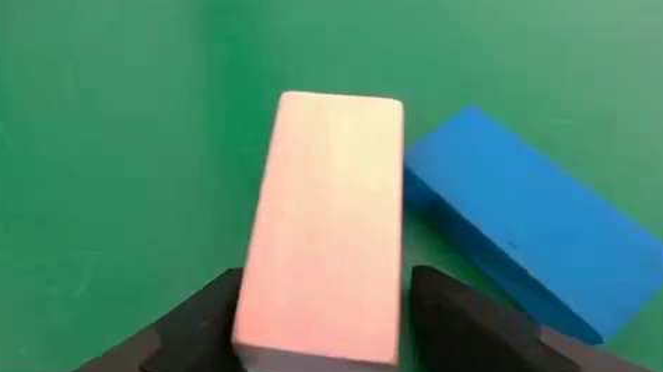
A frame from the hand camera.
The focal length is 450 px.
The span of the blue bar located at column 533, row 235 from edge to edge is 3 cm.
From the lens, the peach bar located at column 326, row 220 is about 9 cm away.
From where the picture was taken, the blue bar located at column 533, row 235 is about 10 cm away.
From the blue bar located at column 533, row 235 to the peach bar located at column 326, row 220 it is 5 cm.
